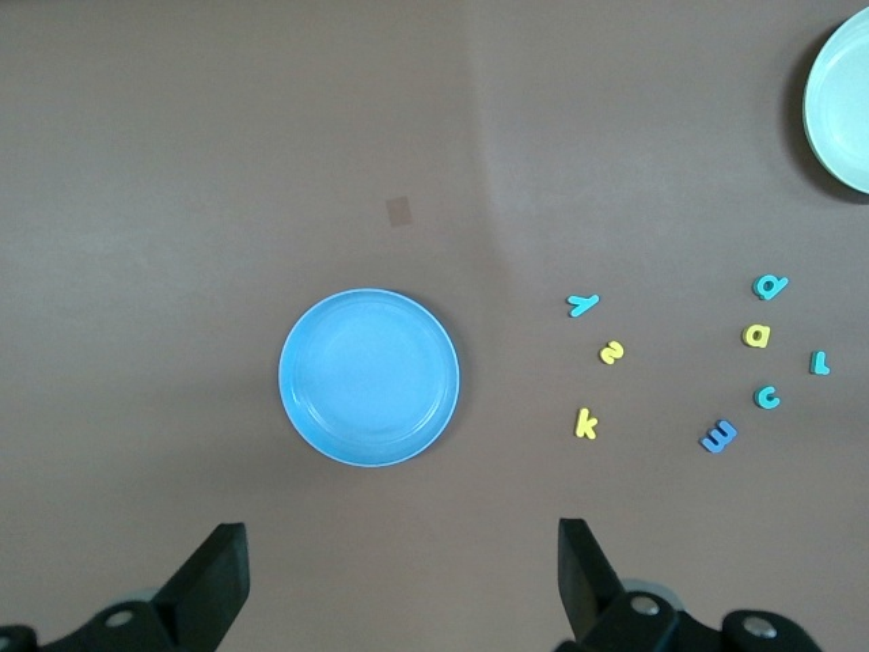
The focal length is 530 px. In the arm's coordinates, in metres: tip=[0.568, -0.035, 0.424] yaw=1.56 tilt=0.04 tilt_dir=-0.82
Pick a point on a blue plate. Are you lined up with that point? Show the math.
Blue plate: pixel (370, 363)
Spot straight below the gripper: (441, 344)
Offset right in the picture ~ -0.081 m
Offset up in the picture ~ -0.023 m
Picture right, in the arm's axes = (cos(yaw), sin(yaw)) = (cos(1.56), sin(1.56)) = (0.011, 1.000)
Picture up, in the arm's axes = (-sin(yaw), cos(yaw)) = (-1.000, 0.011)
Move = offset right * picture right + offset up * picture up = -0.081 * (0.011, 1.000) + (-0.023) * (-1.000, 0.011) = (0.022, -0.081) m
Goal = tip + move = (0.568, -0.035) + (0.022, -0.081) = (0.590, -0.116) m
Distance to move = sqrt(0.022**2 + (-0.081)**2) = 0.084 m
Lined up (within 0.02 m)? 0.084 >= 0.02, so no
